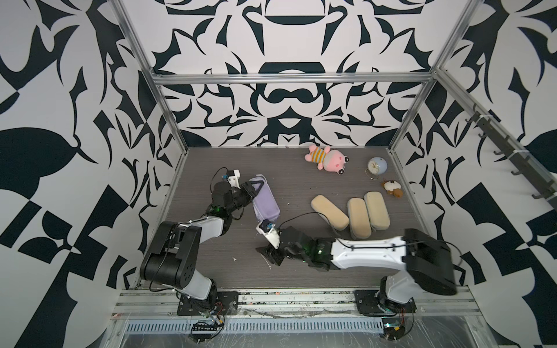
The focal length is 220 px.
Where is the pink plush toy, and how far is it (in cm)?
(330, 160), 109.4 cm
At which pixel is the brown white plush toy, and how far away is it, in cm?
(392, 187), 103.1 cm
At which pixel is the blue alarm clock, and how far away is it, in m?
(377, 166), 1.051 m
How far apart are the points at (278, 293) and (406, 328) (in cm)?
42.6
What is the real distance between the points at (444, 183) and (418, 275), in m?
0.640
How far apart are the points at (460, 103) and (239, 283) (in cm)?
102.2
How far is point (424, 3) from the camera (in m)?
0.759
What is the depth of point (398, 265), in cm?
46.0
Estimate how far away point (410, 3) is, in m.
0.756
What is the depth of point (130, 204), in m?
0.839
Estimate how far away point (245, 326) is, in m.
0.713
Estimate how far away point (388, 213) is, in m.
0.951
